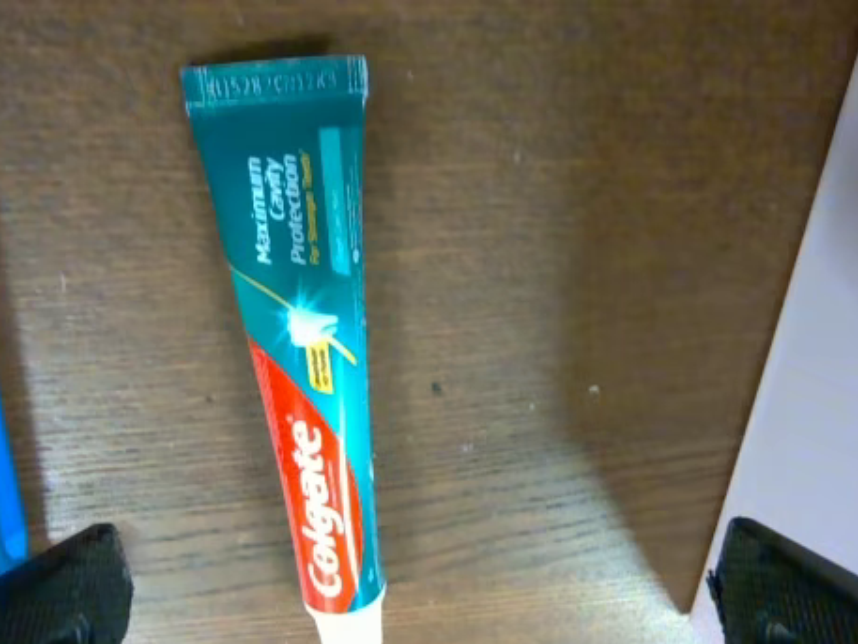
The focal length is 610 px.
How far forward must the end effector still travel before its fingertips come level with the toothpaste tube seen at (273, 109)? No need to be exact.
about 5 cm

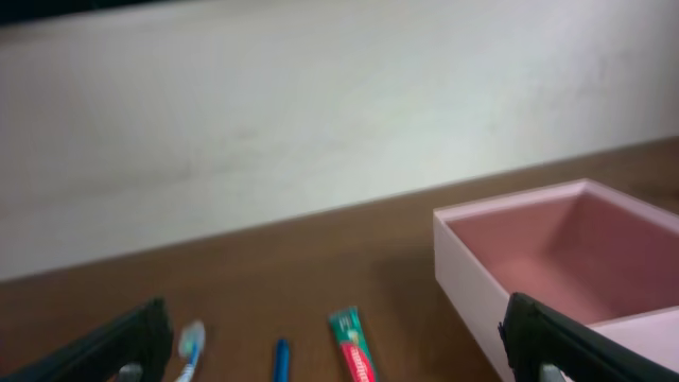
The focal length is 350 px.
How far forward must the end effector still travel before its fingertips come level with the toothpaste tube seen at (345, 323)? No need to be exact.
about 20 cm

